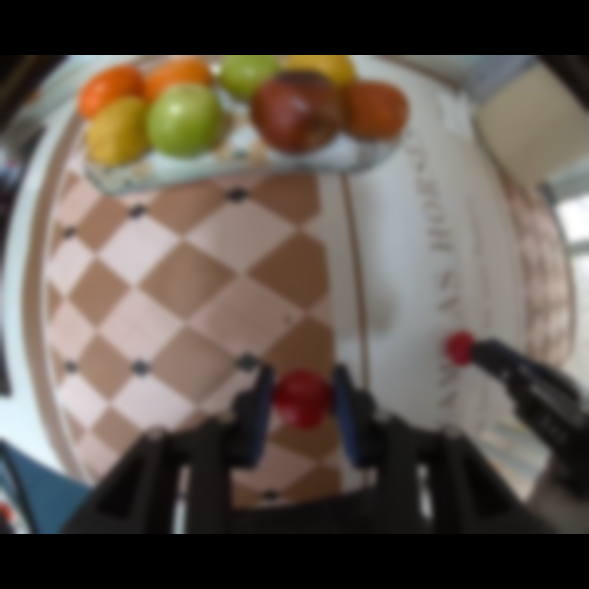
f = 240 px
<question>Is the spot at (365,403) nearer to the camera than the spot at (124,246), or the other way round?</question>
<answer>the spot at (365,403)</answer>
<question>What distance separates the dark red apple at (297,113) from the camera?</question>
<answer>11.7 cm</answer>
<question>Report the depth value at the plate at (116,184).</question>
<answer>13.1 cm</answer>
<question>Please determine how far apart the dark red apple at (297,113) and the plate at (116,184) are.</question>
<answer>14.0 cm</answer>
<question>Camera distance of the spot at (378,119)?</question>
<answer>13.2 cm</answer>
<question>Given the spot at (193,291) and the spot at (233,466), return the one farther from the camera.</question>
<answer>the spot at (193,291)</answer>
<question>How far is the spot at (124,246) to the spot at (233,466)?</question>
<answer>17.3 cm</answer>
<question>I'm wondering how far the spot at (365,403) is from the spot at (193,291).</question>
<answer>13.1 cm</answer>
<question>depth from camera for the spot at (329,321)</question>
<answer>16.9 cm</answer>
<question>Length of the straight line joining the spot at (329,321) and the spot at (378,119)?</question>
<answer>15.7 cm</answer>
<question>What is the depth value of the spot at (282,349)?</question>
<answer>16.3 cm</answer>
